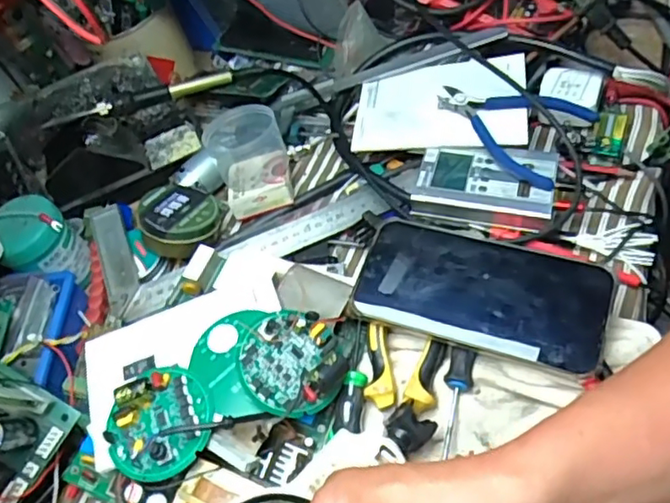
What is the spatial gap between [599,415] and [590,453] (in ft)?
0.070

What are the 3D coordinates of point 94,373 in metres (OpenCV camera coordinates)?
(-0.166, 0.084, 0.422)

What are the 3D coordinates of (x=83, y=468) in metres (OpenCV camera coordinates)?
(-0.173, 0.149, 0.420)

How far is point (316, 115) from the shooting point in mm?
576

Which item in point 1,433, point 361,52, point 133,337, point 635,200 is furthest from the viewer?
point 361,52

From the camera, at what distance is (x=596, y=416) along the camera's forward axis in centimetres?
29.4

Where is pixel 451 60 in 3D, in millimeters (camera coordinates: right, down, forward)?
(103, -169, 540)

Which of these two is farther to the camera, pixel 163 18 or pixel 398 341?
pixel 163 18

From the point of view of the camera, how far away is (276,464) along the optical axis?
0.394 meters

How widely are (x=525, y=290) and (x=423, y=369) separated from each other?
0.279ft

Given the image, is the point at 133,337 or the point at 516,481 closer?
the point at 516,481

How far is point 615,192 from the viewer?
496 mm

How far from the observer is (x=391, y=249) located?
43.1cm

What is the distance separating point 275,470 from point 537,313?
196 mm

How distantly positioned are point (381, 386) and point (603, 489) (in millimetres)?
154

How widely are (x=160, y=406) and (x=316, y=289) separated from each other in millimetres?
131

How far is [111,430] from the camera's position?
38.6cm

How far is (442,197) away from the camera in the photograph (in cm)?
46.8

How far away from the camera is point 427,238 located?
0.432 metres

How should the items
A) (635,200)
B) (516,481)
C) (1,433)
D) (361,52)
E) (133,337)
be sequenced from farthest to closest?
(361,52)
(635,200)
(133,337)
(1,433)
(516,481)

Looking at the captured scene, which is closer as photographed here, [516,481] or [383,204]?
[516,481]

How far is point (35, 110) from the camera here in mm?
559

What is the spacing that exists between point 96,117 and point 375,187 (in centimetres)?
26.5
